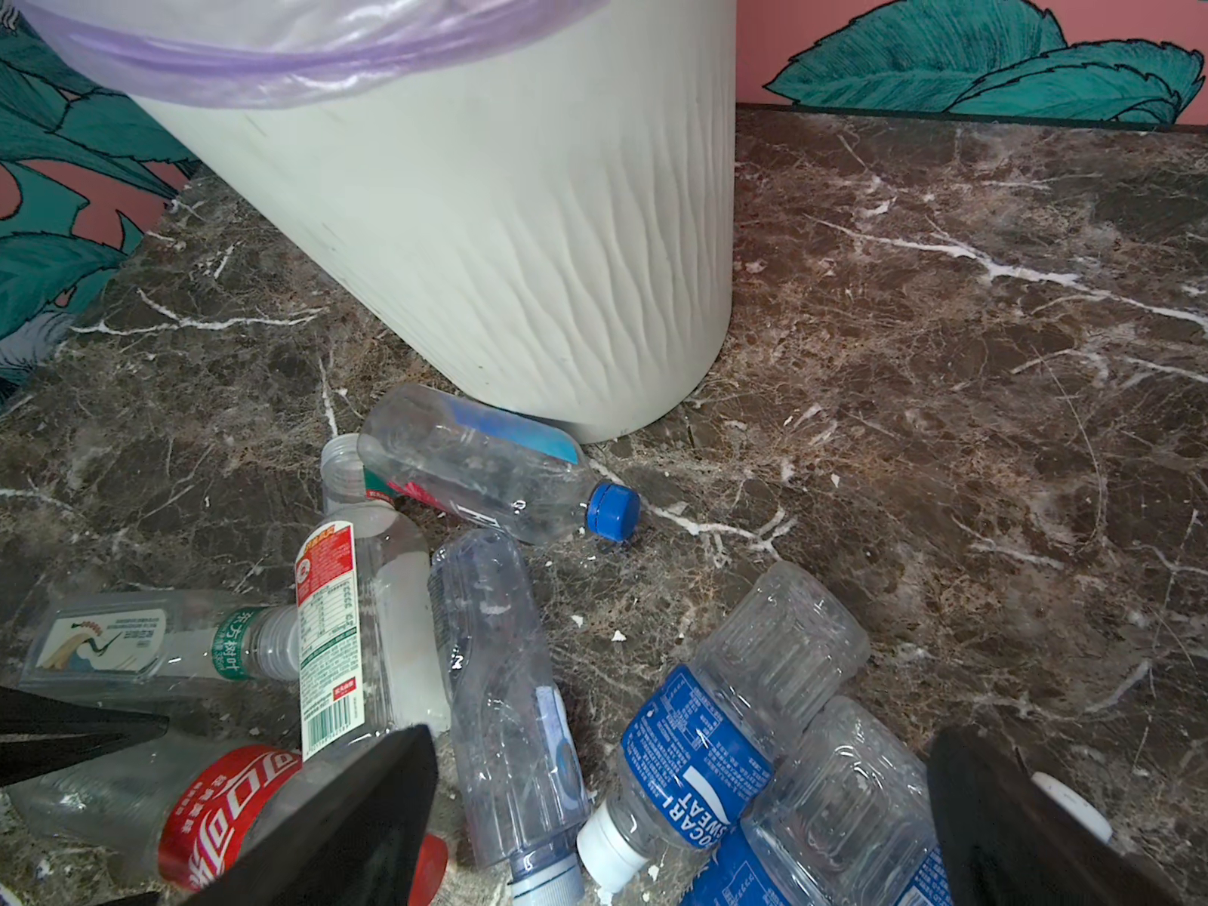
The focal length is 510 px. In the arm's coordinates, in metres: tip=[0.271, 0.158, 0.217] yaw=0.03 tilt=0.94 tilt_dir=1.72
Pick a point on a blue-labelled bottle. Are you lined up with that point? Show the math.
Blue-labelled bottle: pixel (697, 762)
Spot straight below the gripper: (726, 747)
Gap right in the picture ≈ -0.013 m
Gap up in the picture ≈ -0.006 m
Picture right, in the arm's axes = (cos(yaw), sin(yaw)) = (cos(0.03), sin(0.03)) = (1.000, 0.030)
Picture up, in the arm's axes = (-sin(yaw), cos(yaw)) = (-0.030, 1.000)
Move = gap right · picture right + gap up · picture up = -0.013 · (1.000, 0.030) + (-0.006) · (-0.030, 1.000) = (-0.013, -0.006) m
Goal = tip + move = (0.271, 0.158) + (-0.013, -0.006) = (0.258, 0.152) m
Length of the move = √((-0.013)² + (-0.006)²) = 0.014 m
Lined up (within 0.02 m)? 0.014 < 0.02, so yes
